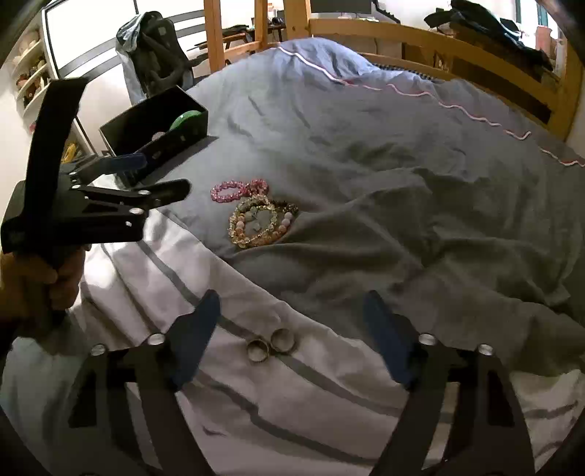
Q1. Of pixel column 282, row 87 and pixel column 381, row 150, which is a longer way from the camera? Use a full sentence.
A1. Seen from the camera, of pixel column 282, row 87 and pixel column 381, row 150 the further one is pixel column 282, row 87.

Q2. I'm trying to figure out if pixel column 249, row 269 or pixel column 329, row 100 is closer to the camera. Which? Use a full sentence.
A2. Of pixel column 249, row 269 and pixel column 329, row 100, nearest the camera position is pixel column 249, row 269.

Q3. Find the striped sheet. Give the pixel, then the depth in centimetres.
A3. column 227, row 402, 14 cm

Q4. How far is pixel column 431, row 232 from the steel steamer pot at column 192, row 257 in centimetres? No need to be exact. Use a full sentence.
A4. I can't tell, because I don't see any steel steamer pot.

